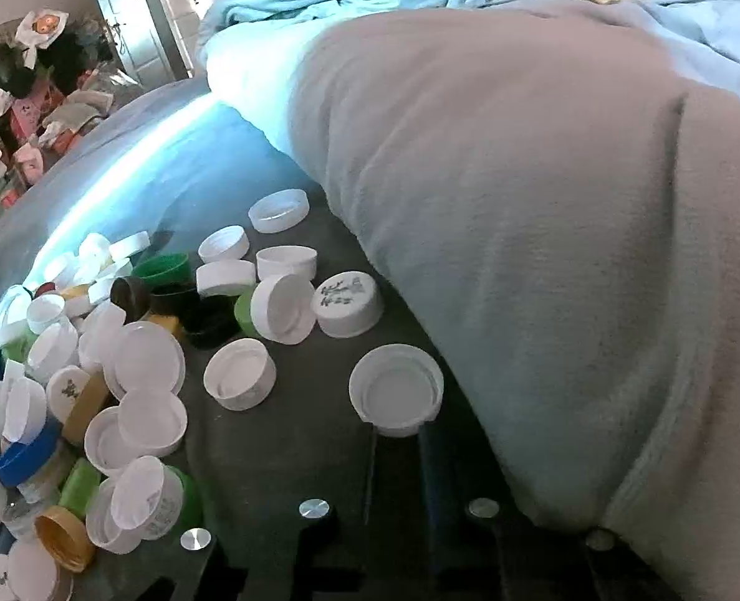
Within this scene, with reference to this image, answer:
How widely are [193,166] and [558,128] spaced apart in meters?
0.37

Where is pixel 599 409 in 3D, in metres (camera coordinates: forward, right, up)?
(0.065, 0.046, -0.021)

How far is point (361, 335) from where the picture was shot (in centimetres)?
16.0

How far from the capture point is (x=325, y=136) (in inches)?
7.09

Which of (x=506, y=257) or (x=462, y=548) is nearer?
(x=462, y=548)

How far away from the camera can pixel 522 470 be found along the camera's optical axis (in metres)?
0.08

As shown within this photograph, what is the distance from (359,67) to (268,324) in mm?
133

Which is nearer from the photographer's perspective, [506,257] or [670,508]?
[670,508]

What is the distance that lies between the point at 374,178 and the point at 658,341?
110 millimetres

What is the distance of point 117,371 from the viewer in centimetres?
15.1

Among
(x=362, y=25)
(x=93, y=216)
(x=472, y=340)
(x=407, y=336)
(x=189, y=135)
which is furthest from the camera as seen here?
(x=189, y=135)

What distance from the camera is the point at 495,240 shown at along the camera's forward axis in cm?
9.2

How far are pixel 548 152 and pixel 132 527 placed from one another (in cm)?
17.7

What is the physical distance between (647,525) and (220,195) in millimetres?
328

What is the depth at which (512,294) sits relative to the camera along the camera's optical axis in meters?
0.09

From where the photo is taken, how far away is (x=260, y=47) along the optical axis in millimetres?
387

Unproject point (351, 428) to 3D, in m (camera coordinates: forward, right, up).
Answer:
(0.132, -0.007, -0.046)

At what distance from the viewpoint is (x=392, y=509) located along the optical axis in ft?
0.34

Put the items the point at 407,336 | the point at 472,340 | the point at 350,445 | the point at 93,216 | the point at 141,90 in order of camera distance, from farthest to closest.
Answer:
the point at 141,90 → the point at 93,216 → the point at 407,336 → the point at 350,445 → the point at 472,340

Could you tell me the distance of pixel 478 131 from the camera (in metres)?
0.10

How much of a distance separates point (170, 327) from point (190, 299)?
20mm

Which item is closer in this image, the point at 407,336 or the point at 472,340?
the point at 472,340

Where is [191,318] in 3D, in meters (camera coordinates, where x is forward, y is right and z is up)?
(0.183, -0.093, -0.008)
